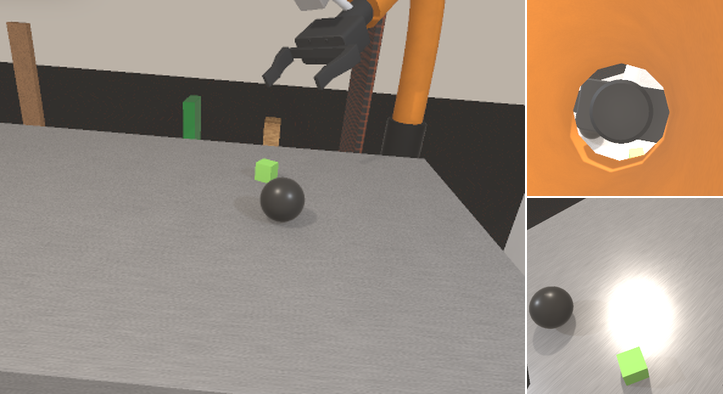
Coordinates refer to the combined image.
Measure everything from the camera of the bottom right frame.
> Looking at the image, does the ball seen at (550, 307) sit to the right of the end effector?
No
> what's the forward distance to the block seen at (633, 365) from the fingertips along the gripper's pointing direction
9.5 centimetres
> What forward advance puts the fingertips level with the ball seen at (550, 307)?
14.9 centimetres
